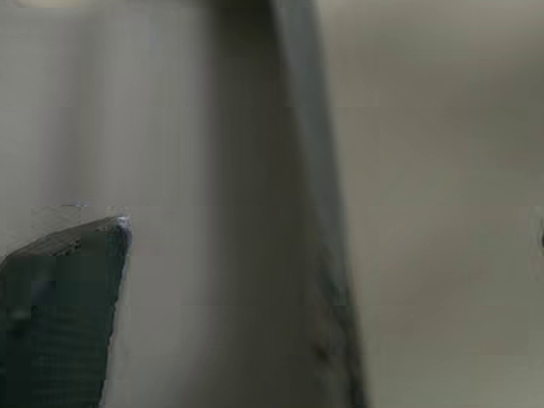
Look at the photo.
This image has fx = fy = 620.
Query: Is the point at (27, 182) set back farther from the camera than the point at (19, 340)?
Result: yes
Query: Is the distance from the camera to the point at (179, 205) greater than the distance to the point at (100, 6)?
Result: no
Query: At what distance from the camera does the point at (122, 61) appear? Measure in cm. Tell me briefly.
Result: Maybe 19.1 cm.
Query: Please report the distance between the lens and the point at (69, 104). Measure in cm. Answer in a sentence.
Result: The point at (69, 104) sits about 18.2 cm away.
Query: How much is the distance from the point at (100, 6) to the point at (69, 104)? Measure in cm. Answer in a sentence.
Result: The distance is about 4.1 cm.
Query: What distance is the point at (165, 59) from the camera at? Measure in cm. Tell me briefly.
Result: Around 19.2 cm.
Query: How far is the point at (122, 61) located from the point at (179, 205)? Measure in cm. Tell me briefly.
Result: Just about 5.7 cm.
